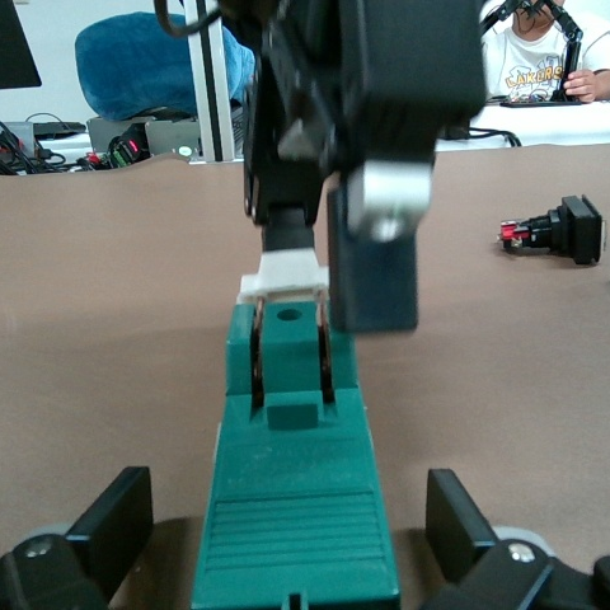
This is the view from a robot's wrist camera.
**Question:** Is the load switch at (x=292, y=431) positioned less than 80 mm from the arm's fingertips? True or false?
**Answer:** True.

